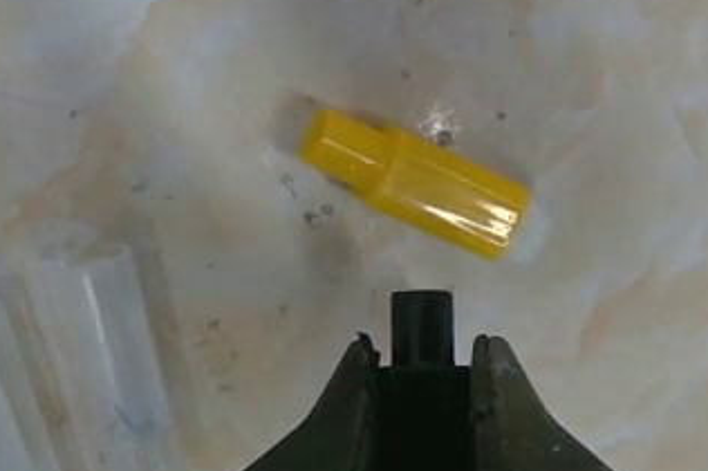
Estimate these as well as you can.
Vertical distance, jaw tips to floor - 1.6 cm
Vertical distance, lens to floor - 14.5 cm
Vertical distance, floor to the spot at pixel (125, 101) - 0.0 cm
